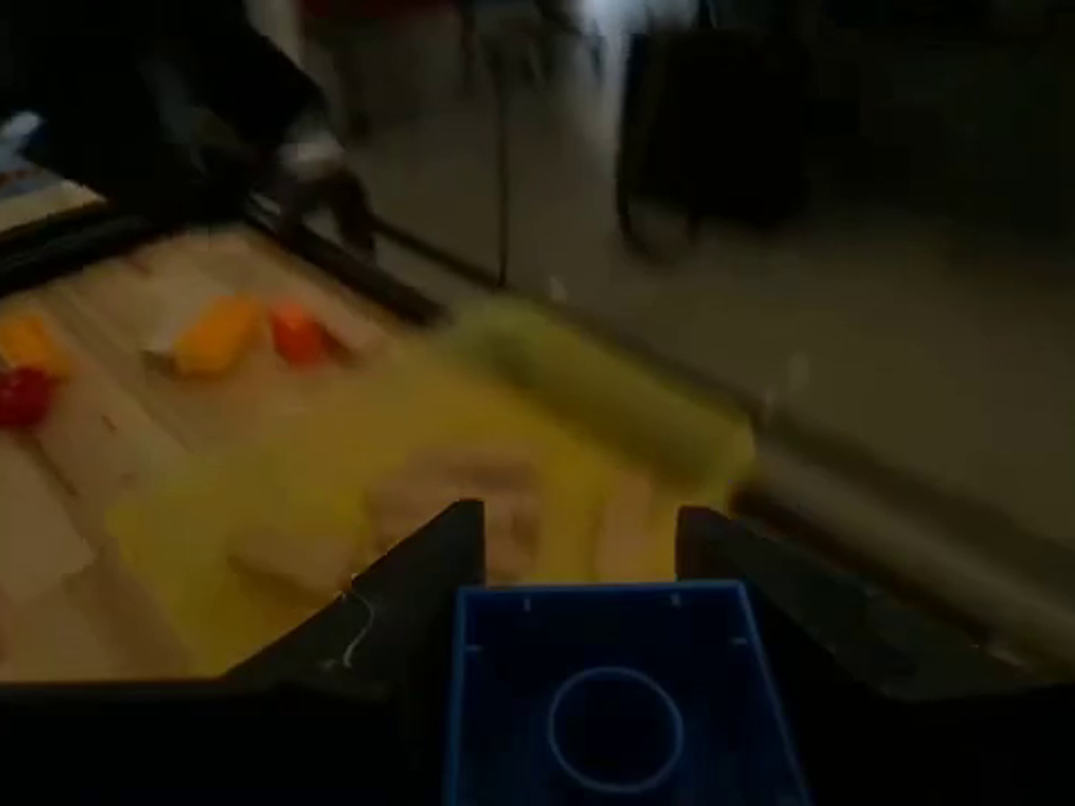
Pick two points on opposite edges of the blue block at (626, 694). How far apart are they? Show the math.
Actual size ≈ 3.2 cm
Opposite edges: (451, 694), (776, 694)
Size in the image = 776 - 451 = 325 px
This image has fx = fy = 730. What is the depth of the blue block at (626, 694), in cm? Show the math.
Depth = focal length × actual size / size in the image = 730 × 3.2 / 325 = 7.2 cm
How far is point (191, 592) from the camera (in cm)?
36.4
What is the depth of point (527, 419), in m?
0.462
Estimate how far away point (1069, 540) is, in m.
1.506
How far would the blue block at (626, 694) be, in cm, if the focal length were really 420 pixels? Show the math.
Depth = focal length × actual size / size in the image = 420 × 3.2 / 325 = 4.1 cm
